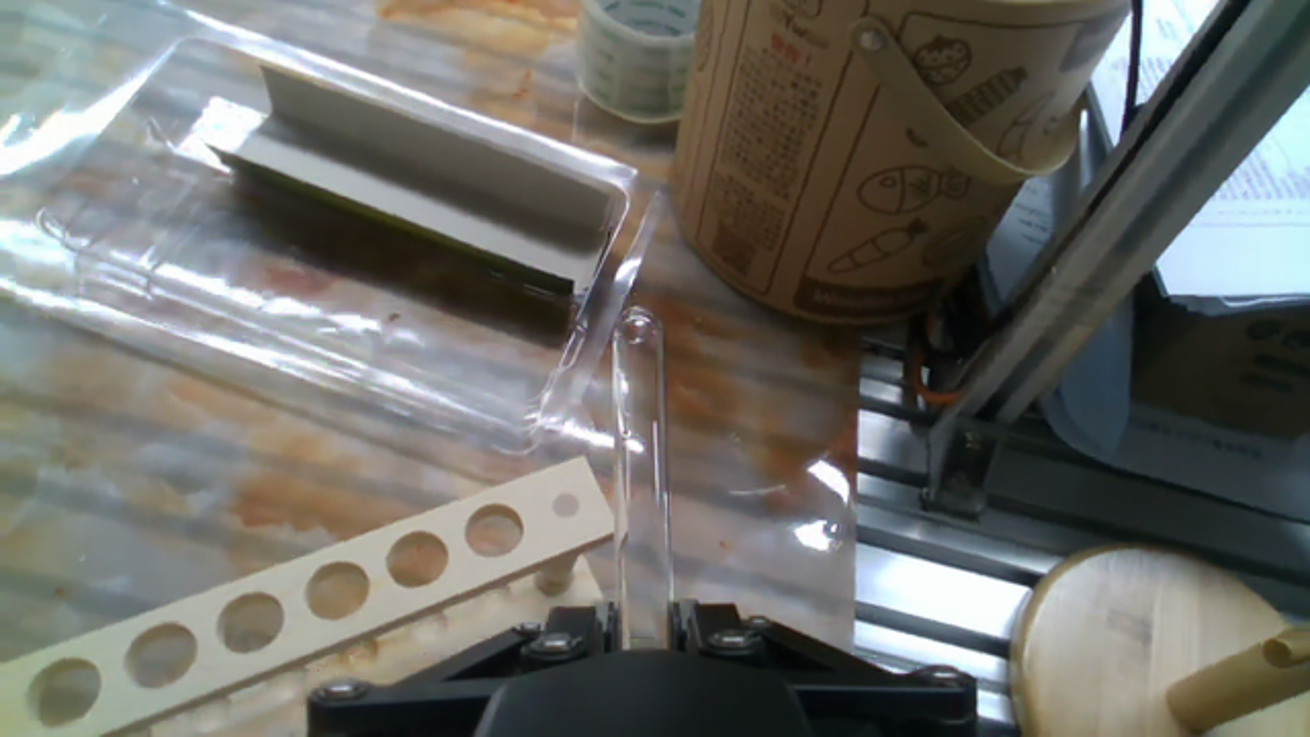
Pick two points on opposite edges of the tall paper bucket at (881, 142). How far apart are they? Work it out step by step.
Actual span ≈ 20.6 cm
Opposite edges: (674, 162), (1061, 162)
Span in the image = 1061 − 674 = 387 px
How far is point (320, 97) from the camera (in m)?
0.530
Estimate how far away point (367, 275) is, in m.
0.507
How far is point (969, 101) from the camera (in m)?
0.397
